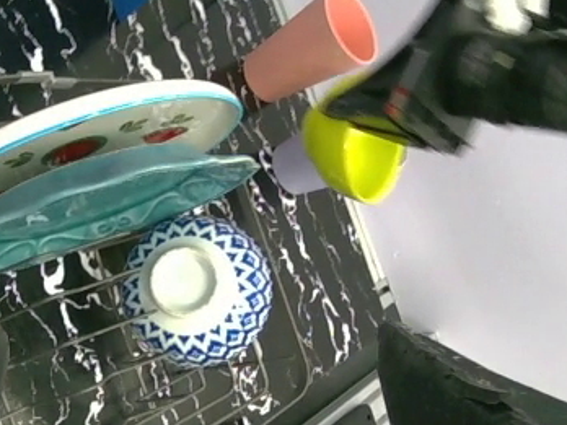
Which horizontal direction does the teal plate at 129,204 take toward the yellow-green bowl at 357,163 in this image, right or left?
Right.
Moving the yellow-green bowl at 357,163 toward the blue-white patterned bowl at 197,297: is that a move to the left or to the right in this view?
Left.
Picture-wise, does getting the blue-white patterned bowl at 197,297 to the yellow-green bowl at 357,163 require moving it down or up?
Up.
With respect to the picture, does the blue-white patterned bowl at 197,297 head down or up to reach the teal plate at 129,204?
Up.
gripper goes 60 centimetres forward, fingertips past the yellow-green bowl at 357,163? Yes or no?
Yes.
